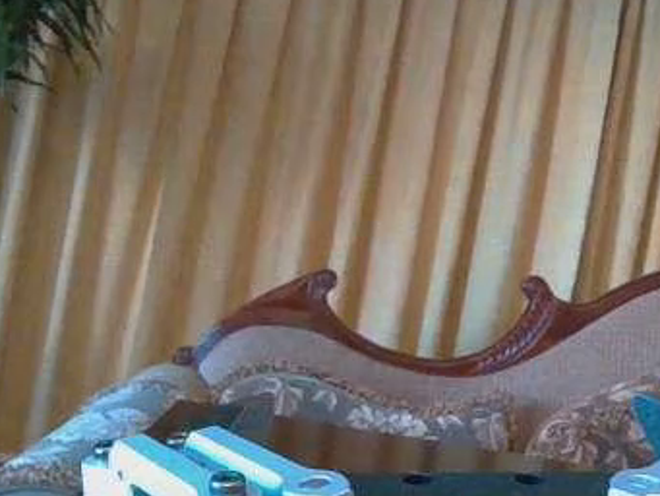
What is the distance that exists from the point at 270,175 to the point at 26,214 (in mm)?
788

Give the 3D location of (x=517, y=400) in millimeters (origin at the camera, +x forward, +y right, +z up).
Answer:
(1921, 482, -390)

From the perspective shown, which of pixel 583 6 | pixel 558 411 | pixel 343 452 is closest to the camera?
pixel 343 452

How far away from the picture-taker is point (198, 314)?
258.0cm

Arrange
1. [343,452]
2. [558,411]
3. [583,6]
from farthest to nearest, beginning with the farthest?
[583,6]
[558,411]
[343,452]

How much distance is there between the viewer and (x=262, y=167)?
2.559 m

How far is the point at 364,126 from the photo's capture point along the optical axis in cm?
254.1

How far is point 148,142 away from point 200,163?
182 mm

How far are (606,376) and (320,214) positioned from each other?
1.086 meters

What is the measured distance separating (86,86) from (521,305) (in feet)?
5.265

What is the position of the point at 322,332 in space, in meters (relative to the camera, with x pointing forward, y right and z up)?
(1.990, -0.017, -0.216)

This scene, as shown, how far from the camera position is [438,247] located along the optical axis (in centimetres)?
254.6

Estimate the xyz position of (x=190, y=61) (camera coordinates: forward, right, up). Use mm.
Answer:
(2553, -453, 617)

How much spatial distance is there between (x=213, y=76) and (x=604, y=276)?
148.7cm

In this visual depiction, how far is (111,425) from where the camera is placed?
141.8cm

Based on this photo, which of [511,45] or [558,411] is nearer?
[558,411]

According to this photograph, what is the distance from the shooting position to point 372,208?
2551mm

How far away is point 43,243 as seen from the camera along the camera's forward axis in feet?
8.453

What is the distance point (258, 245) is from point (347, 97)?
57.3cm

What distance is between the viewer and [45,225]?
257.4 centimetres

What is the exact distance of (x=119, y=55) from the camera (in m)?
2.558

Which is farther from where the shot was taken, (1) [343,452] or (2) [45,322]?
(2) [45,322]

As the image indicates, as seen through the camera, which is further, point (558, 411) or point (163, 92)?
point (163, 92)
